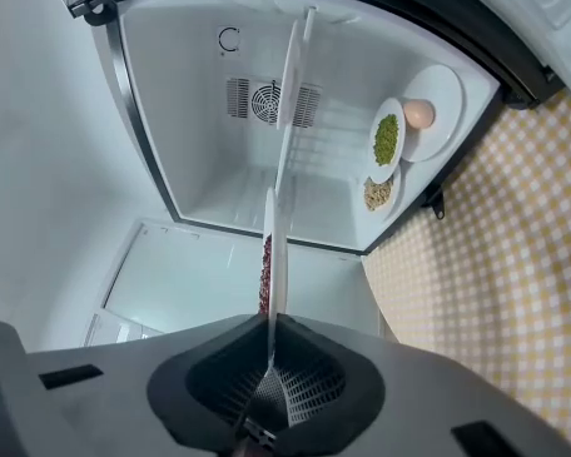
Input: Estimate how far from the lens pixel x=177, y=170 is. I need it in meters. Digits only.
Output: 0.305
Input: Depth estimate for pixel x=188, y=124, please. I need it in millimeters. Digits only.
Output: 294
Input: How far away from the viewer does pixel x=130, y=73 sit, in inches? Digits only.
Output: 5.5
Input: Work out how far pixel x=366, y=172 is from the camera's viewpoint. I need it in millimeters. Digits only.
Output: 403
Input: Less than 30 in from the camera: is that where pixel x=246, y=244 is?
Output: no
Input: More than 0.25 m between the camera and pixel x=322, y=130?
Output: yes
